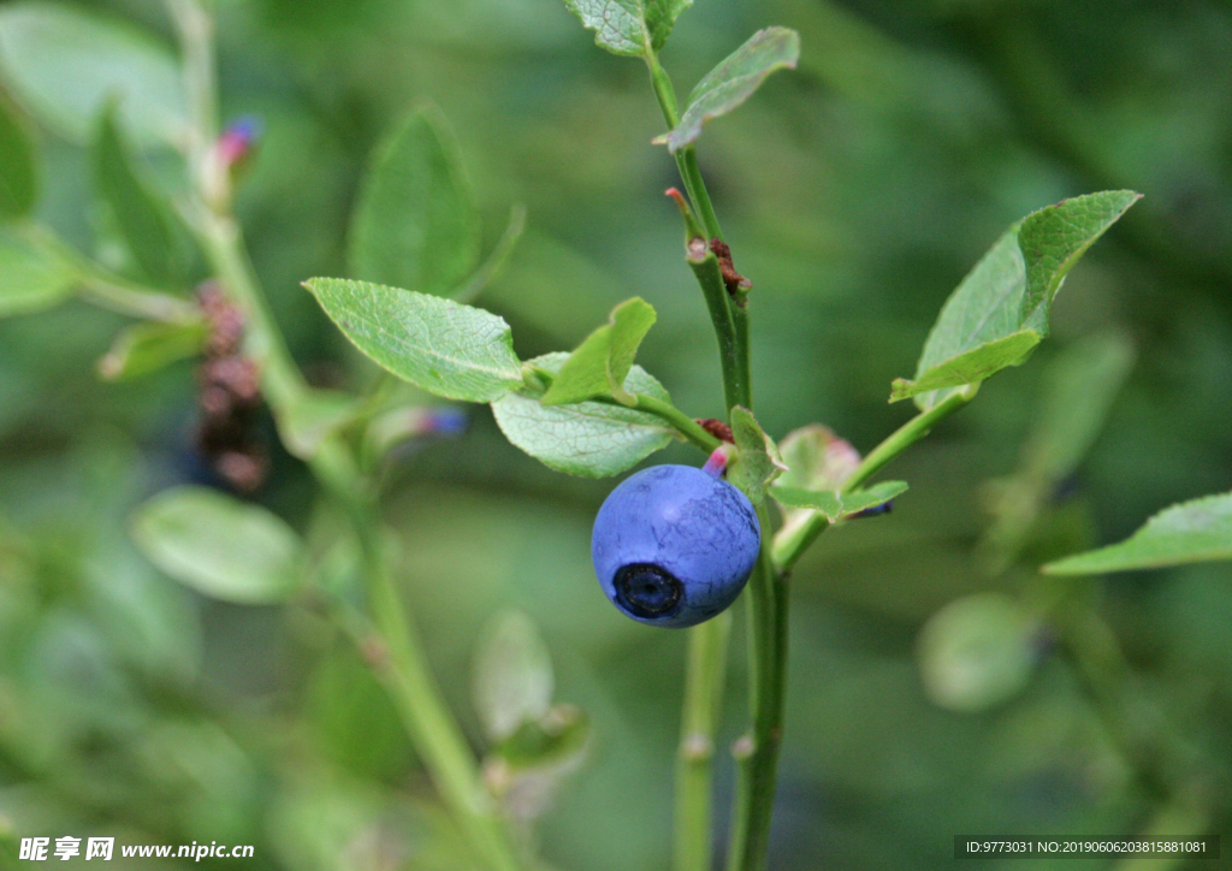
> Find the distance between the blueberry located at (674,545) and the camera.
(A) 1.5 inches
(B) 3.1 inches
(B) 3.1 inches
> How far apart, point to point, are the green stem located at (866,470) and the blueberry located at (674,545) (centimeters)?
1.0 centimeters
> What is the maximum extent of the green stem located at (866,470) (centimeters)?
1.3 centimeters
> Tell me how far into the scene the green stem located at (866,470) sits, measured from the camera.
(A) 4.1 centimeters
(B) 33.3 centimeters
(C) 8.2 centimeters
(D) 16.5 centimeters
(C) 8.2 centimeters
